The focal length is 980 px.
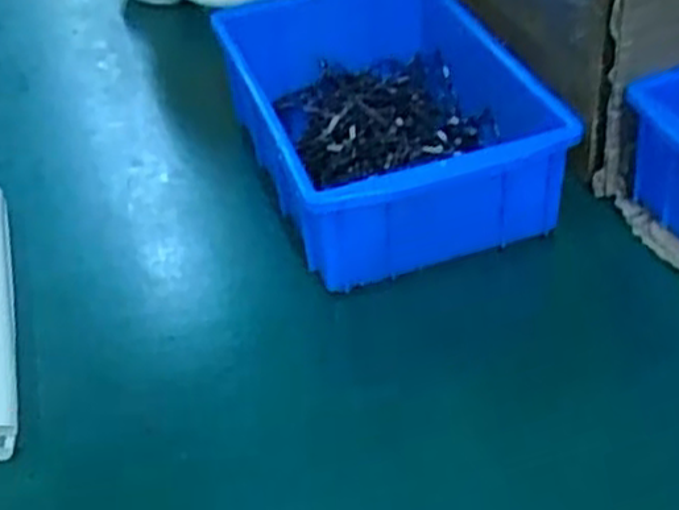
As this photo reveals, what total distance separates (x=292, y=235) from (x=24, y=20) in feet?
1.227

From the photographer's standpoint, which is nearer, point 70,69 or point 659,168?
point 659,168

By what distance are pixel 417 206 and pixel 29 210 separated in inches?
9.30

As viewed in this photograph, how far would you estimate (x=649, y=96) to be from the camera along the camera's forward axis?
46.1cm

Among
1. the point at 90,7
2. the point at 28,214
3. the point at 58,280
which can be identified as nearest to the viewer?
the point at 58,280

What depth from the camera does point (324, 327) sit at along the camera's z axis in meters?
0.447

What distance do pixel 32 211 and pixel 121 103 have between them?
0.112 meters

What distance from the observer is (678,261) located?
0.456m

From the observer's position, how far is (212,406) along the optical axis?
0.418 m

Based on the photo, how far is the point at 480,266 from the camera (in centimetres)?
47.1

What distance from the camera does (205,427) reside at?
0.411 m

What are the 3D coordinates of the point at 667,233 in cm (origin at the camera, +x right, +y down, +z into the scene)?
(15.7, -1.0, 46.8)

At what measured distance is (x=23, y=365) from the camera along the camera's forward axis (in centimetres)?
43.9

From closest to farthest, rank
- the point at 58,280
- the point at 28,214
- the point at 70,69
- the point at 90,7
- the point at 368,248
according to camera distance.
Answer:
1. the point at 368,248
2. the point at 58,280
3. the point at 28,214
4. the point at 70,69
5. the point at 90,7

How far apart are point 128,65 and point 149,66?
0.014 meters

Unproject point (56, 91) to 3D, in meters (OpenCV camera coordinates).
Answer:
(-0.187, -0.108, 0.650)

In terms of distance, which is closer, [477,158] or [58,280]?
[477,158]

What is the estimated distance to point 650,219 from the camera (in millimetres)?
476

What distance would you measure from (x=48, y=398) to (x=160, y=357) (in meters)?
0.052

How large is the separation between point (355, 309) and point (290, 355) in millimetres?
39

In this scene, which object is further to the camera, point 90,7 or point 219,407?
point 90,7

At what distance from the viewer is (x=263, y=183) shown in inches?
21.41

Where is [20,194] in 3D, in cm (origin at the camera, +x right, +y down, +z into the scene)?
(-18.1, -3.4, 55.6)
